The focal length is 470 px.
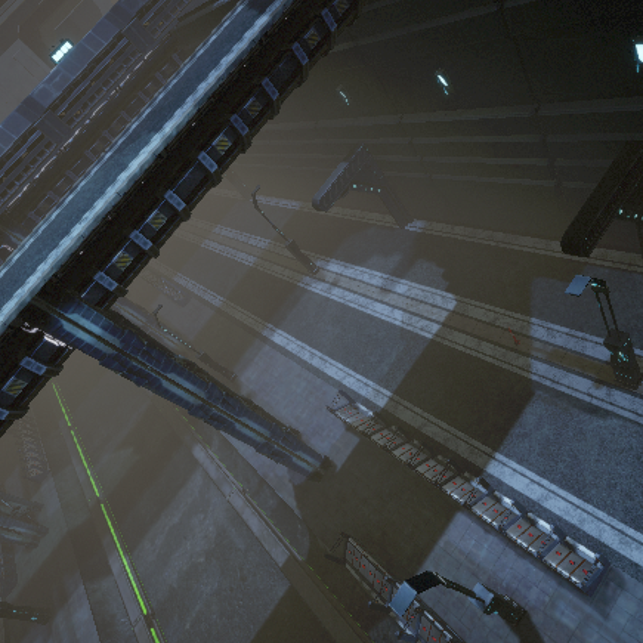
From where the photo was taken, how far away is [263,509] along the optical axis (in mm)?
20845

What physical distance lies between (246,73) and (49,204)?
53.2 feet

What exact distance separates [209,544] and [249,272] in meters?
17.1

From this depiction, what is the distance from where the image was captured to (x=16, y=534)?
27.7m

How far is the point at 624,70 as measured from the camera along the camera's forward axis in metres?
11.5

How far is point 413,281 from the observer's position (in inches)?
868

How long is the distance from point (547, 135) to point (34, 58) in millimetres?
45144

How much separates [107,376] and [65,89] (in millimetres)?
22147

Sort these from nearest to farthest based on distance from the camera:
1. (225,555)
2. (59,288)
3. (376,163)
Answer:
1. (59,288)
2. (225,555)
3. (376,163)

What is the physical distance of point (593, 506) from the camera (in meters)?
12.3

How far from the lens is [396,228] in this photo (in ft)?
82.6

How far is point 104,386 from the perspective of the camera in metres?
37.9

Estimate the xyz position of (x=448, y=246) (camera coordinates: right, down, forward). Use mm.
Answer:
(5996, -3449, 21980)

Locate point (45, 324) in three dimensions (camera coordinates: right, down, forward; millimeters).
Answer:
(-6585, 127, 11891)

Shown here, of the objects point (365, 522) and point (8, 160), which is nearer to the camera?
point (365, 522)

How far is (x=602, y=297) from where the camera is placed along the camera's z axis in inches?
622

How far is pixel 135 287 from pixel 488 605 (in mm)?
39385

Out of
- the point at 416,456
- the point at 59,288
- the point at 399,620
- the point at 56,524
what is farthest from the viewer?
the point at 56,524

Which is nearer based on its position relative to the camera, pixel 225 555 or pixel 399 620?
pixel 399 620

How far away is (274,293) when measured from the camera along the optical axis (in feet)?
94.3

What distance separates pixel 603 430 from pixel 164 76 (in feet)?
84.8

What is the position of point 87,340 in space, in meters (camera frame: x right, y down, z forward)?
(-5.87, 0.54, 12.45)

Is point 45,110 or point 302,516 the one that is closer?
point 302,516
